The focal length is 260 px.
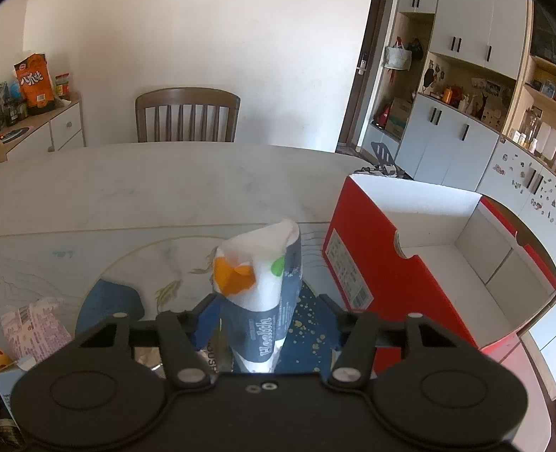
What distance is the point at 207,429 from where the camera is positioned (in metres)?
0.040

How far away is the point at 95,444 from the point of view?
28 millimetres

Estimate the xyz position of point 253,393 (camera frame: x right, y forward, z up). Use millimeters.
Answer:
(-5, 52, -37)

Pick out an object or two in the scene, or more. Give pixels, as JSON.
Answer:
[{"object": "open red box", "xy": [382, 279]}, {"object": "tall tissue pack", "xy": [262, 297]}]

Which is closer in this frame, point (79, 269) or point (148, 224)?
point (79, 269)

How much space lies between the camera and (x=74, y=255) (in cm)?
27.2

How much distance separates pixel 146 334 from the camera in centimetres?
7.8

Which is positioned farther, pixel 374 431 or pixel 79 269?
pixel 79 269

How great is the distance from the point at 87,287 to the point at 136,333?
0.790 feet

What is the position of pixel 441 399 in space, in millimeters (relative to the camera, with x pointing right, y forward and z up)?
(38, 43, -38)

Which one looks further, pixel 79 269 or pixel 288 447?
pixel 79 269

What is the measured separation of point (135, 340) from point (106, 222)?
34.6cm

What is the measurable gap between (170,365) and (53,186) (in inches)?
19.72

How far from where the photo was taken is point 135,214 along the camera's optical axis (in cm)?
39.2

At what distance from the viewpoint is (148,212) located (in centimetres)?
40.9

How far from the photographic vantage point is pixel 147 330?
0.078 m

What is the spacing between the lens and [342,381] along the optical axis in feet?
0.181

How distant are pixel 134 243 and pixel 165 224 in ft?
0.229
